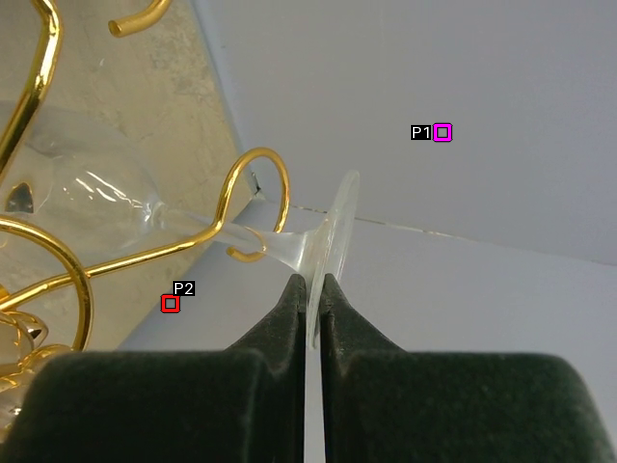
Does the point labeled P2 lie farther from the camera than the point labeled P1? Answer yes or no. yes
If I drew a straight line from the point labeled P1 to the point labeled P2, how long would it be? 0.439 metres
